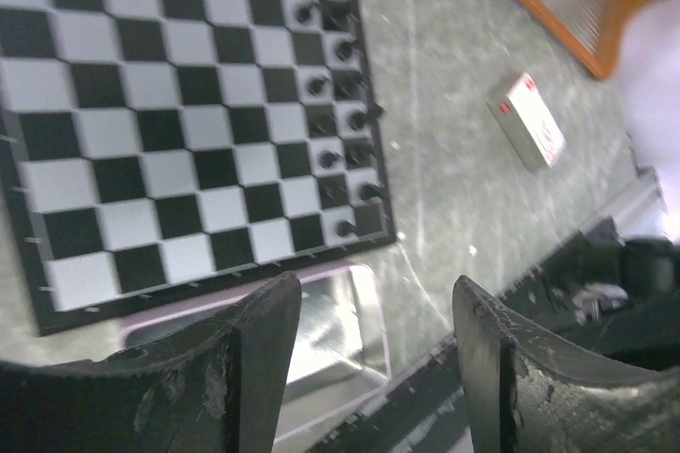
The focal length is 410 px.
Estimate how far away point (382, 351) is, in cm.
41.6
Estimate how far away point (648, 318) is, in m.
0.188
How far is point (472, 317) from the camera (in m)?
0.111
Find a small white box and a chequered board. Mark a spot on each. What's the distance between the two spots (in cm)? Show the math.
Small white box: pixel (517, 104), depth ≈ 48.6 cm
Chequered board: pixel (177, 197), depth ≈ 29.7 cm
Difference in the image plane ≈ 33.2 cm
Depth difference = 48.6 - 29.7 = 18.9 cm
Straight-line distance = sqrt(difference in the image plane^2 + depth difference^2) = sqrt(33.2^2 + 18.9^2) = 38.2 cm
